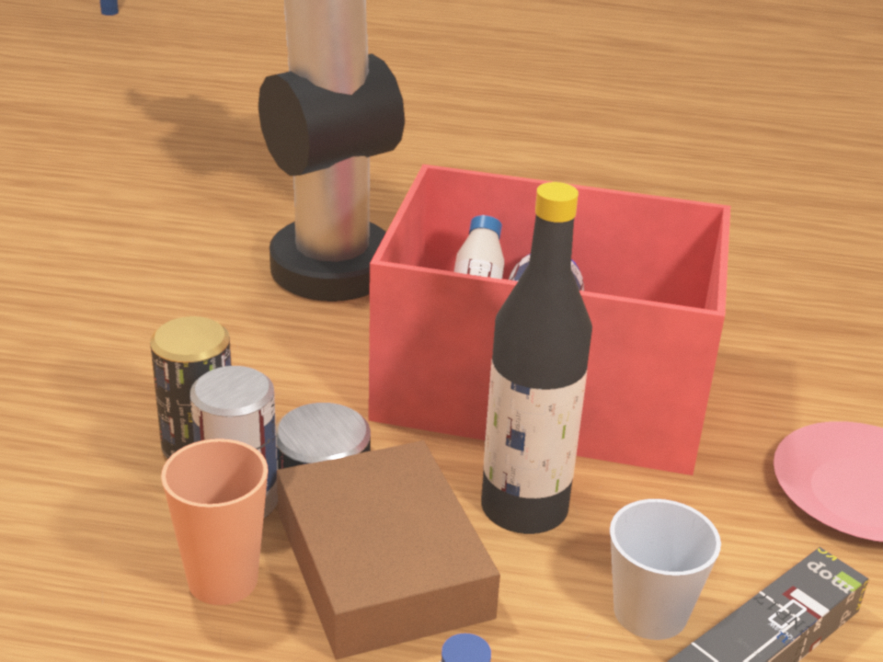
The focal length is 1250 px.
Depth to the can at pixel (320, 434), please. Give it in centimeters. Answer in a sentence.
The can at pixel (320, 434) sits about 108.5 cm away.
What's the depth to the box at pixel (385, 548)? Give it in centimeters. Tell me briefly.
95.1 cm, roughly.
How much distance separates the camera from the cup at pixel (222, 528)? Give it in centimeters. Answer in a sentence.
That's 90.6 cm.
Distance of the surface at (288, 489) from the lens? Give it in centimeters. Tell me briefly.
100.2 cm or so.
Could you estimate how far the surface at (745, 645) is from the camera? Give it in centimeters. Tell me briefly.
89.9 cm from the camera.
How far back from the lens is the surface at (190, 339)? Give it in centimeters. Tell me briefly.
104.4 cm or so.
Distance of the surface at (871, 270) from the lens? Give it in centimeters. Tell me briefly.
143.2 cm, roughly.
